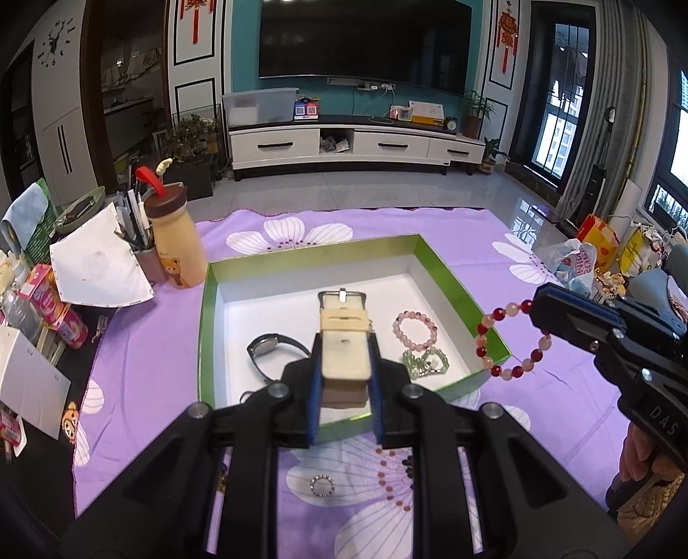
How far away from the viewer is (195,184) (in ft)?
4.707

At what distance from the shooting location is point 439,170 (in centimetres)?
202.5

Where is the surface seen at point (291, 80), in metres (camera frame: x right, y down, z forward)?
(-0.383, -1.406, 1.522)

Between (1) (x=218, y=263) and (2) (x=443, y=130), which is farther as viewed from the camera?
(2) (x=443, y=130)

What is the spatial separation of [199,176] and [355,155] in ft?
3.537

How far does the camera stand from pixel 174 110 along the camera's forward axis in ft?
4.570

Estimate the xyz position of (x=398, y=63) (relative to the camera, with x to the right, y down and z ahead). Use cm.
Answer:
(42.3, -161.2, 152.4)

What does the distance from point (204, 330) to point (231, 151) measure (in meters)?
1.684

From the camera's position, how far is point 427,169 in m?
2.005

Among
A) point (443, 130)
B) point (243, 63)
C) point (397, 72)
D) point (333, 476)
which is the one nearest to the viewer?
point (333, 476)

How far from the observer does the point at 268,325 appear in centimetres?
30.9

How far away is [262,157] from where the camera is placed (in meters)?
1.602

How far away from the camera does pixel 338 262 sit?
0.338 m

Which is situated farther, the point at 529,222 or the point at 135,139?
the point at 135,139

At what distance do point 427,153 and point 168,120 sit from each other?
80.59 inches

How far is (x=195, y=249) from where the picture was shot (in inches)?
13.06

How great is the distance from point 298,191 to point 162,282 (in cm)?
135.8

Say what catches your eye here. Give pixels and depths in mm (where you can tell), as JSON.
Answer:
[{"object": "black watch", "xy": [271, 348], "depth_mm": 285}, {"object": "green bracelet", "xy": [426, 363]}, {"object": "green box", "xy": [205, 327], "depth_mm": 225}, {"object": "purple flowered cloth", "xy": [495, 258], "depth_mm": 446}, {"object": "cream watch", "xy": [344, 340], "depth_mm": 108}, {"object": "pink bead bracelet", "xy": [415, 329]}]
